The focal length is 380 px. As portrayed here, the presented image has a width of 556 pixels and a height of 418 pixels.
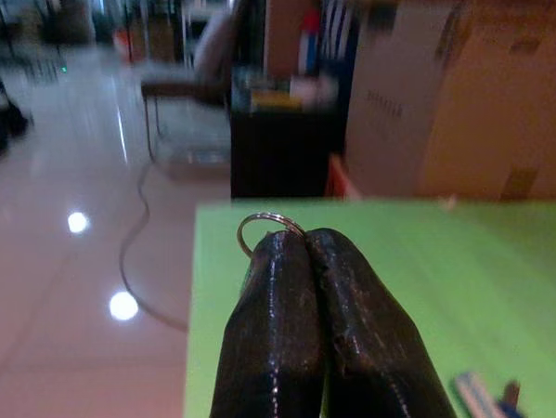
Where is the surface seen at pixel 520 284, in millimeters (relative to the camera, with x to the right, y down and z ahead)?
(238, 74, 370)

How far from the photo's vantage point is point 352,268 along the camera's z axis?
7.3 centimetres

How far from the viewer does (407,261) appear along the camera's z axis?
0.388 m

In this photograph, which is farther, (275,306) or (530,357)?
(530,357)

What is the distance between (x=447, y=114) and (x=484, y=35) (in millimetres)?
96

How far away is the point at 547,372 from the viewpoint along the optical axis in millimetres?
274

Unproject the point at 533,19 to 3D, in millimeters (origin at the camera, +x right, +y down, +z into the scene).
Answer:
(298, -221, 439)

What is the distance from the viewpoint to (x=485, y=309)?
1.088 feet

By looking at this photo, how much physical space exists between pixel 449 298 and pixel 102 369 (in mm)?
785

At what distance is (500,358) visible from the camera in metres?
0.282

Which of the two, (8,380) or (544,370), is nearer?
(544,370)

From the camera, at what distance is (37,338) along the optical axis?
0.890 meters

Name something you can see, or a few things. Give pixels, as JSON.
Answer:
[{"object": "thin silver key ring", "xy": [267, 223]}]

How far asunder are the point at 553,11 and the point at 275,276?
0.545 meters

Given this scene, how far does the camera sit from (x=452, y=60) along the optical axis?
0.454m

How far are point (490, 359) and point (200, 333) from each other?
8.50 inches

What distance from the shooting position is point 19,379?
0.809 m

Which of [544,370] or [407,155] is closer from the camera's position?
[544,370]
